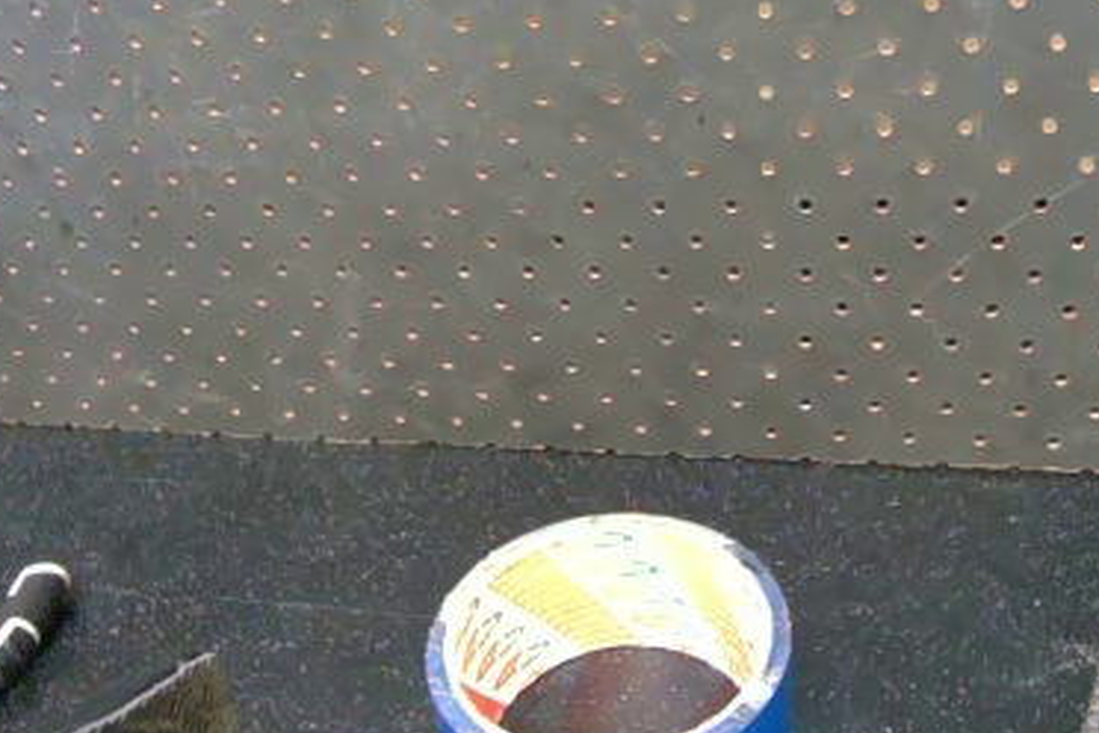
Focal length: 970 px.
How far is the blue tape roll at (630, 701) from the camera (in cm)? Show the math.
Physical span ~ 8.4 cm
Edges: (435, 701), (790, 701)
Span in the image = 790 - 435 = 355 px
Distance from the camera = focal length * physical span / span in the image = 970 * 8.4 / 355 = 23.0 cm
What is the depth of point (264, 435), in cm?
42.3
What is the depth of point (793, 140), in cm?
32.3
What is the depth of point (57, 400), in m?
0.44
